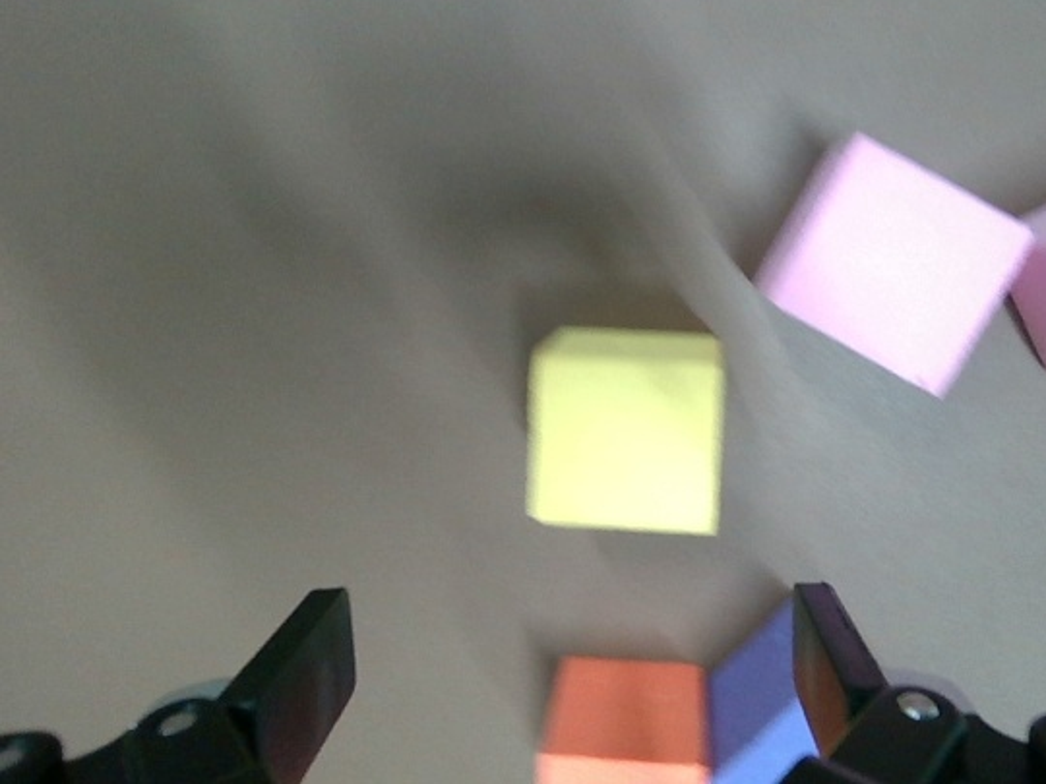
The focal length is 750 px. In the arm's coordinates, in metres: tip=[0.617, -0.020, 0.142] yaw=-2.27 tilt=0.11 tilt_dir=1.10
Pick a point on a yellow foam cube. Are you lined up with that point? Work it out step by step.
Yellow foam cube: pixel (626, 401)
Going straight down, the gripper lands at: (614, 471)
Gap right in the image ≈ 0.004 m
Gap up in the image ≈ 0.023 m
Image right, in the arm's axes = (cos(yaw), sin(yaw)) = (cos(-2.27), sin(-2.27)) = (-0.644, -0.765)
Image up, in the arm's axes = (-sin(yaw), cos(yaw)) = (0.765, -0.644)
Move = gap right × image right + gap up × image up = 0.004 × (-0.644, -0.765) + 0.023 × (0.765, -0.644) = (0.015, -0.018) m
New position = tip + move = (0.617, -0.020) + (0.015, -0.018) = (0.632, -0.038) m
Distance to move = √(0.015² + (-0.018)²) = 0.023 m
Lined up (within 0.02 m)? 0.023 ≥ 0.02, so no
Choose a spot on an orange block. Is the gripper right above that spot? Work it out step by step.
Orange block: pixel (626, 721)
Going straight down, the gripper lands at: (614, 471)
Gap right in the image ≈ 0.000 m
Gap up in the image ≈ -0.106 m
Image right, in the arm's axes = (cos(yaw), sin(yaw)) = (cos(-2.27), sin(-2.27)) = (-0.644, -0.765)
Image up, in the arm's axes = (-sin(yaw), cos(yaw)) = (0.765, -0.644)
Move = gap right × image right + gap up × image up = 0.000 × (-0.644, -0.765) + (-0.106) × (0.765, -0.644) = (-0.081, 0.068) m
New position = tip + move = (0.617, -0.020) + (-0.081, 0.068) = (0.536, 0.048) m
Distance to move = √((-0.081)² + 0.068²) = 0.106 m
Lined up (within 0.02 m)? 0.106 ≥ 0.02, so no
